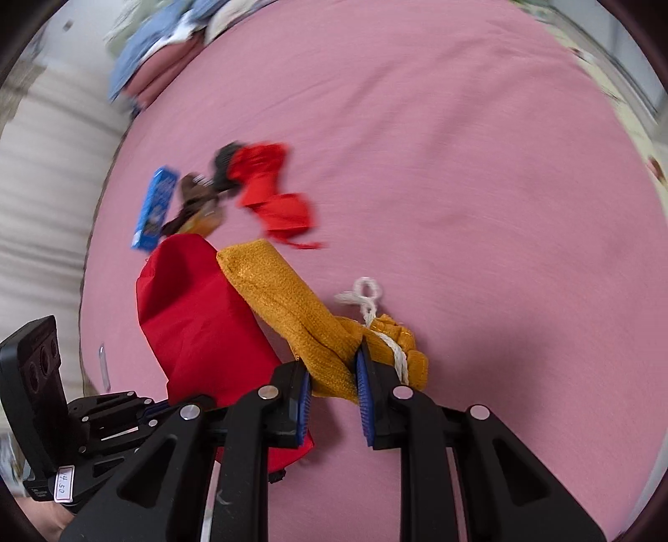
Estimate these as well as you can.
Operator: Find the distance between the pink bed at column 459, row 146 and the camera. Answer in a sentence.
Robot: The pink bed at column 459, row 146 appears at a camera distance of 19.3 centimeters.
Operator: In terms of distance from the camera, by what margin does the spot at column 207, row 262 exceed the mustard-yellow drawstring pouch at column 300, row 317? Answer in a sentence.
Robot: The spot at column 207, row 262 is farther from the camera than the mustard-yellow drawstring pouch at column 300, row 317 by 7.5 centimeters.
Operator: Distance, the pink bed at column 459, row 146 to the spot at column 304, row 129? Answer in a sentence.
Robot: The distance of the pink bed at column 459, row 146 from the spot at column 304, row 129 is about 19.0 centimeters.
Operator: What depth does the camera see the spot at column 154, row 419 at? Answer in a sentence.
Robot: From the lens, the spot at column 154, row 419 is about 10.5 centimeters away.
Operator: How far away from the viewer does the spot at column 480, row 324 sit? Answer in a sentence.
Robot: The spot at column 480, row 324 lies at roughly 17.0 centimeters from the camera.
